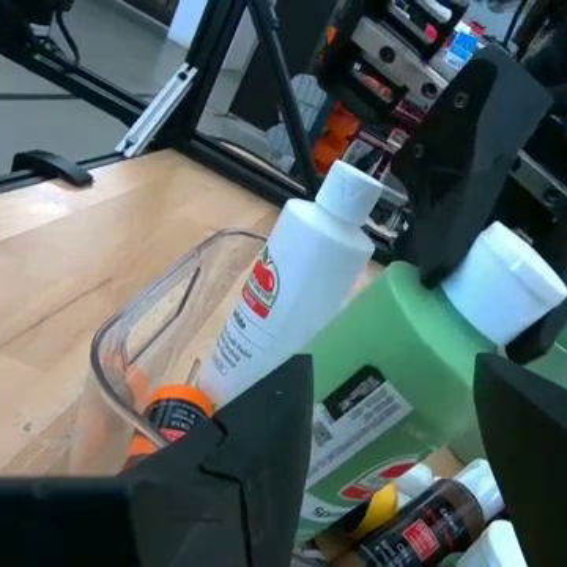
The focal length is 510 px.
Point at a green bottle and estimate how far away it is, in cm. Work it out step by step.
Pixel: (400, 344)
Endpoints: (343, 312), (453, 435)
Size in the image = sqrt((453 - 343)^2 + (435 - 312)^2) = 165 px
Physical size: about 4.4 cm
Distance from the camera = focal length * physical size / size in the image = 510 * 4.4 / 165 = 13.6 cm
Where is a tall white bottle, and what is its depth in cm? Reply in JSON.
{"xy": [314, 259], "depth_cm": 24.7}
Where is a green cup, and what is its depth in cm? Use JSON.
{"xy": [563, 367], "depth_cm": 34.2}
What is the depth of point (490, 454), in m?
0.097
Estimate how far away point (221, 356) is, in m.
0.272
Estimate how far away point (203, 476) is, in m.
0.058
